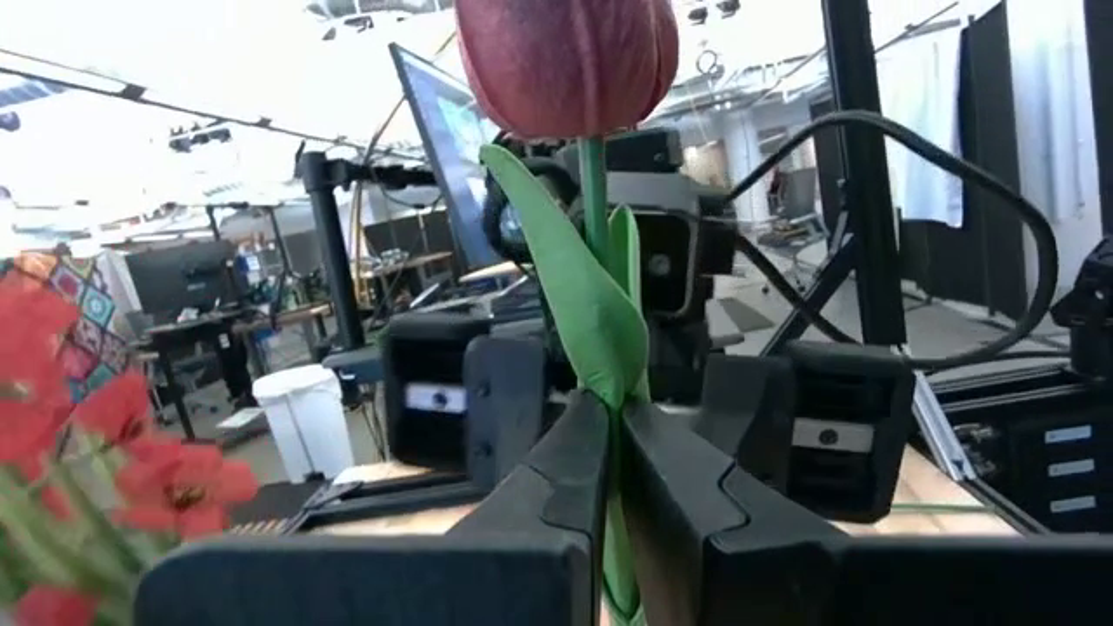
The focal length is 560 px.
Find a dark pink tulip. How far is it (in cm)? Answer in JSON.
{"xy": [569, 59], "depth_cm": 9.1}
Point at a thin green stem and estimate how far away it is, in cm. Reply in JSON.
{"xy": [593, 153], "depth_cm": 10.3}
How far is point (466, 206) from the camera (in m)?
1.035
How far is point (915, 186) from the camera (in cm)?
370.7
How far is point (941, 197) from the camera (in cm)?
347.9
